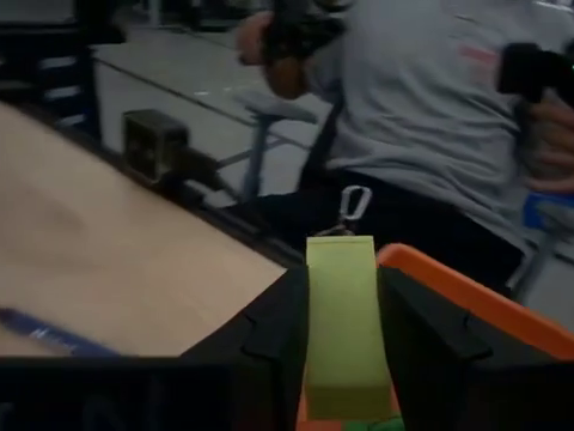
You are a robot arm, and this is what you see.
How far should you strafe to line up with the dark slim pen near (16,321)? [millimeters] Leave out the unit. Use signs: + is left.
158
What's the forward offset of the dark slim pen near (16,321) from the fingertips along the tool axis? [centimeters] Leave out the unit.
6.4
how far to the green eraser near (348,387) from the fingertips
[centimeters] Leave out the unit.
2.9
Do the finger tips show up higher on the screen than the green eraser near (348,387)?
yes
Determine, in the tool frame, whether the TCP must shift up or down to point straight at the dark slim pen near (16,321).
down
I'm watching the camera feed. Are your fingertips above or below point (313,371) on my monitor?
above
